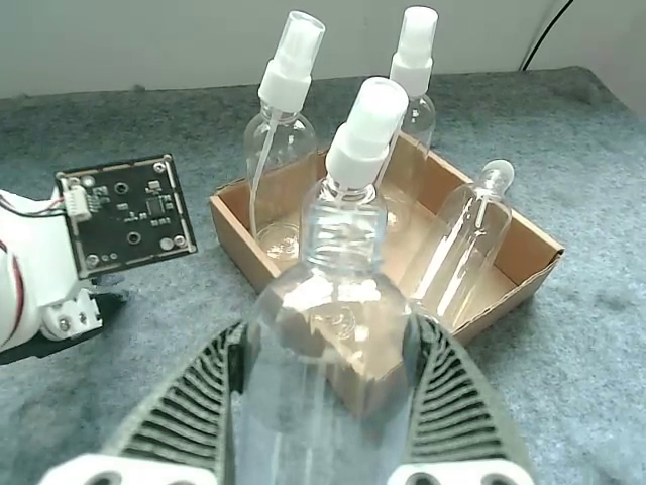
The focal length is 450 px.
which one is more distant the point at (136,368) or the point at (133,93) -> the point at (133,93)
How far is it from the point at (136,368) over to the point at (133,93)? -> approx. 29.2 centimetres
Is the point at (496,270) in front of the point at (147,347), as seen from the camera? Write 1 for yes and 0 for no. -> 0
How far back from the lens is the point at (250,285)? -> approx. 28.6 centimetres
